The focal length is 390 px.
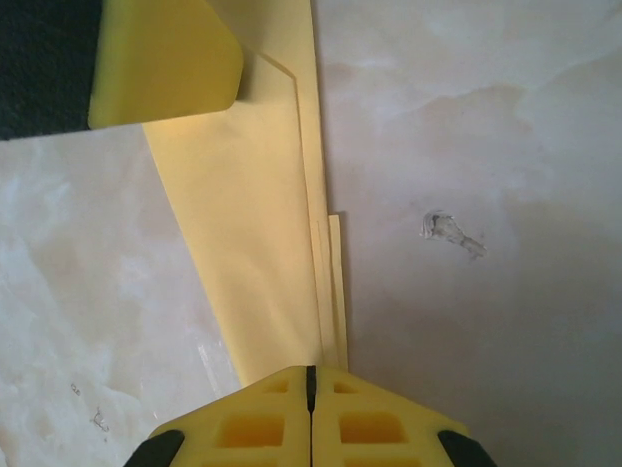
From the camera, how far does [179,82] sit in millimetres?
79

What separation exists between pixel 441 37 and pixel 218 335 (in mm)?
92

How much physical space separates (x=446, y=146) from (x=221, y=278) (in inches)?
2.59

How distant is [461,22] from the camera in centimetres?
8.3

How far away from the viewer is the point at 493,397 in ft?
0.26

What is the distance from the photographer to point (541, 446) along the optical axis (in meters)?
0.07

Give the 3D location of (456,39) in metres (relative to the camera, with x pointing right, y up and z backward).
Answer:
(0.031, 0.041, -0.083)

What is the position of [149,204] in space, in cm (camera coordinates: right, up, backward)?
(-5.0, 0.9, -12.1)

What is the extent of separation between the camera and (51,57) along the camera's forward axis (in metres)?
0.06

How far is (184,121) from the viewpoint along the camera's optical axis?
0.11m

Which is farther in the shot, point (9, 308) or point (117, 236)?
point (9, 308)

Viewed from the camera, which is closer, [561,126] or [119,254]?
[561,126]

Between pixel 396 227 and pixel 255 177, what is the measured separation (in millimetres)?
38

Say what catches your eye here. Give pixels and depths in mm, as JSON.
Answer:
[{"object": "paper", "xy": [252, 247], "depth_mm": 102}]

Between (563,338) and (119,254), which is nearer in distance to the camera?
(563,338)

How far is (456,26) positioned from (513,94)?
0.76 inches

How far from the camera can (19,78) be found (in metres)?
0.06

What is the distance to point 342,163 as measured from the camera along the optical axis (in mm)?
94
